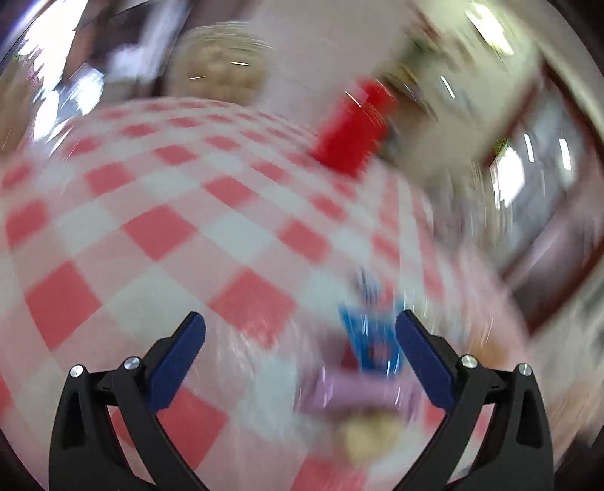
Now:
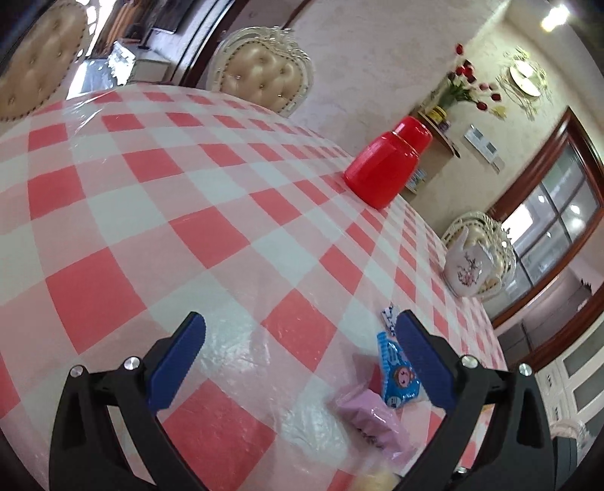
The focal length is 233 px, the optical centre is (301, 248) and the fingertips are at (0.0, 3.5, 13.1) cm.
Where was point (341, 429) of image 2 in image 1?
[310, 412]
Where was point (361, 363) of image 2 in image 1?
[329, 337]
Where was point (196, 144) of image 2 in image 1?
[150, 150]
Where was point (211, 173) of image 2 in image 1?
[164, 173]
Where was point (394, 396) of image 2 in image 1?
[368, 370]
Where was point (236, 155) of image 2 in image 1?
[191, 152]
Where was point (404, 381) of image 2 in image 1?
[380, 354]
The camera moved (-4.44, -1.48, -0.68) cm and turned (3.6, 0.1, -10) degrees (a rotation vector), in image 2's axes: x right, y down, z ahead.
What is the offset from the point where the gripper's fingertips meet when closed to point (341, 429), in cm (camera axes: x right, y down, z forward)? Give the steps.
In image 1: (310, 412)
Lens distortion: too large to triangulate
Estimated depth: about 13.3 cm
Right of the camera: about 3.0 cm
Down from the camera: about 13.5 cm
Offset = (right, down, depth) - fingertips = (3.0, 13.5, 13.3) - (0.0, 3.5, 13.1) = (3.0, 10.0, 0.2) cm
Is that point where the fingertips would close? no
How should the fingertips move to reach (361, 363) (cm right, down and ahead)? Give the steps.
In image 1: (329, 337)
Lens distortion: too large to triangulate
Estimated depth: about 19.1 cm
Right of the camera: about 5.5 cm
Down from the camera: about 10.5 cm
Offset = (right, down, depth) - fingertips = (5.5, 10.5, 19.1) - (0.0, 3.5, 13.1) = (5.5, 7.0, 6.0) cm
Is that point where the fingertips would close? no
